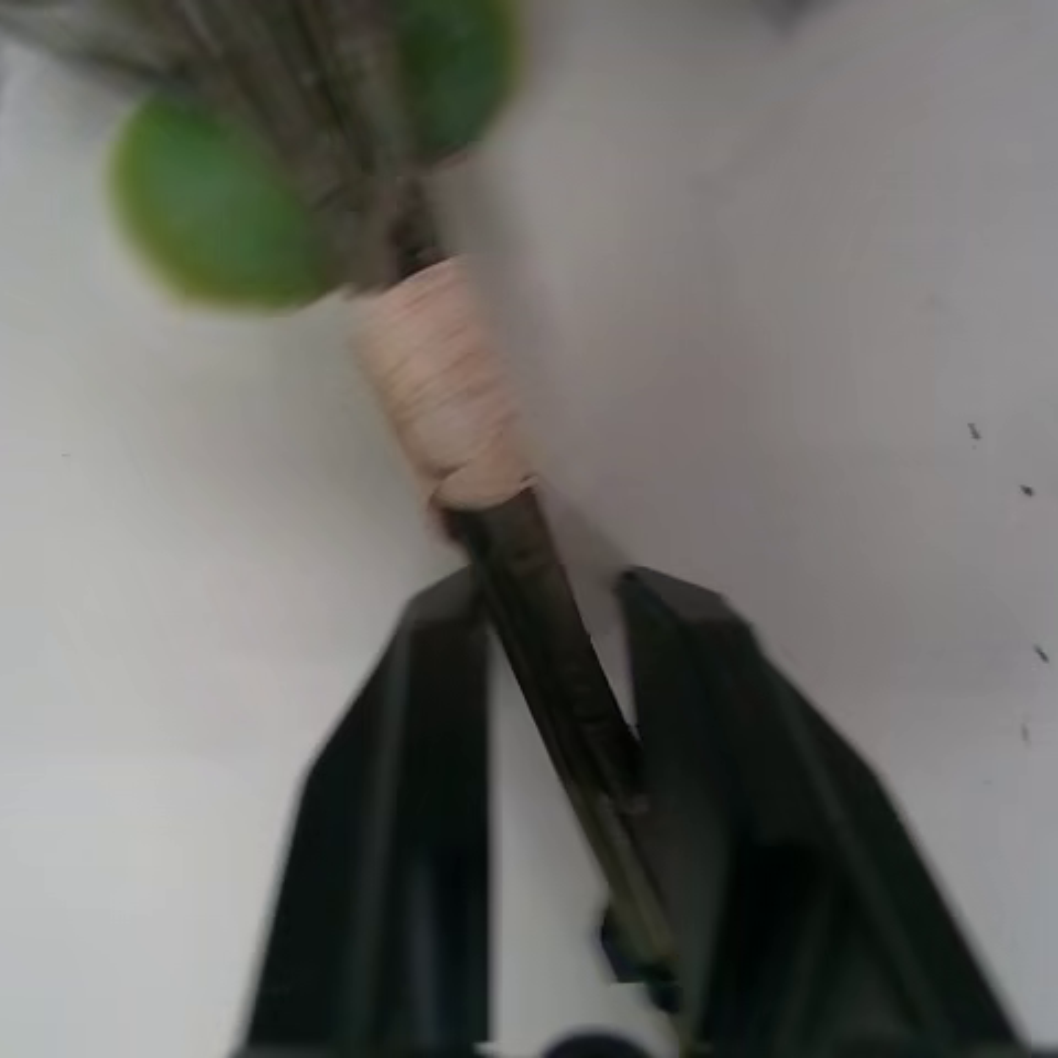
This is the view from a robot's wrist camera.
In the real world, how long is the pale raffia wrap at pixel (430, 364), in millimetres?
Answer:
24 mm
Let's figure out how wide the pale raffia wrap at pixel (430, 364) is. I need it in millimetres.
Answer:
13 mm
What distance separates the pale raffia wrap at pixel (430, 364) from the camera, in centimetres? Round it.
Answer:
9 cm
